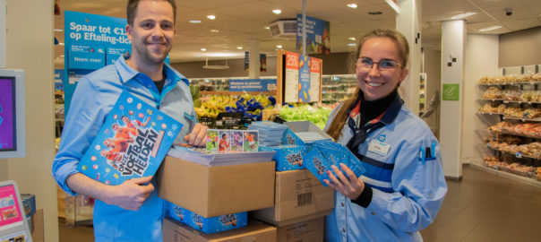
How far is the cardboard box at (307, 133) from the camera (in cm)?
155.2
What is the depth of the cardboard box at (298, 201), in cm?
135.0
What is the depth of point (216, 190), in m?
1.227
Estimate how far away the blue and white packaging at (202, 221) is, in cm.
127.2
